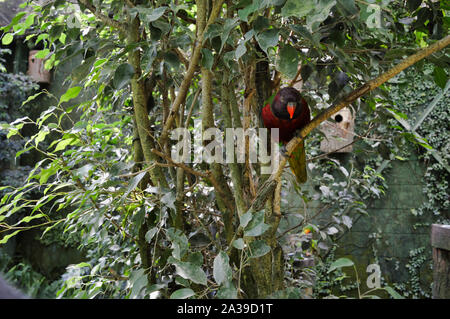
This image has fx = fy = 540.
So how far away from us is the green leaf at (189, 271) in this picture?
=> Looks like 102 cm.
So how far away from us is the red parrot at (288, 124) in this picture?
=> Looks like 149 cm.
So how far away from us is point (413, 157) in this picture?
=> Looks like 298 cm.
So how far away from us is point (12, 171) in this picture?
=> Looks like 349 cm.
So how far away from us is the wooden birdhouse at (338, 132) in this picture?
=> Looks like 256 cm.
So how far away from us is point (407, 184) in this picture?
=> Looks like 298 cm.
